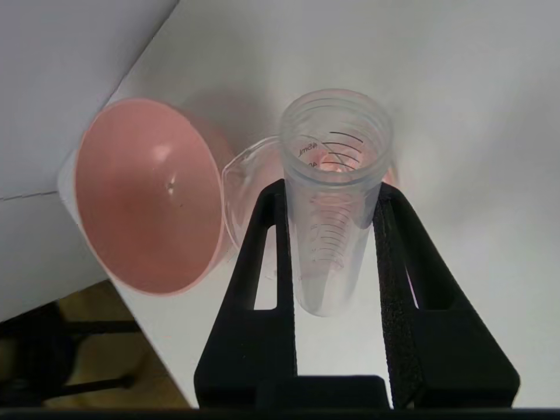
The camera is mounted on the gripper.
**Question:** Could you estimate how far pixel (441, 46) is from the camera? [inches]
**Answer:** Its depth is about 9.7 inches.

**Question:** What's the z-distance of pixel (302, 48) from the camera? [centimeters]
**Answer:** It's about 28.8 centimeters away.

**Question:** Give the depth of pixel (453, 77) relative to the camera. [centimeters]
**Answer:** Looks like 24.6 centimeters.

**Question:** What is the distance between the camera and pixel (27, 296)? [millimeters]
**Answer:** Looks like 698 millimeters.

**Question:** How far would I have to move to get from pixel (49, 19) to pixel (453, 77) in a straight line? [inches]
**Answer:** Just about 11.2 inches.

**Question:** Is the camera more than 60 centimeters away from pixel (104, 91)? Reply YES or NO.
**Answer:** NO.

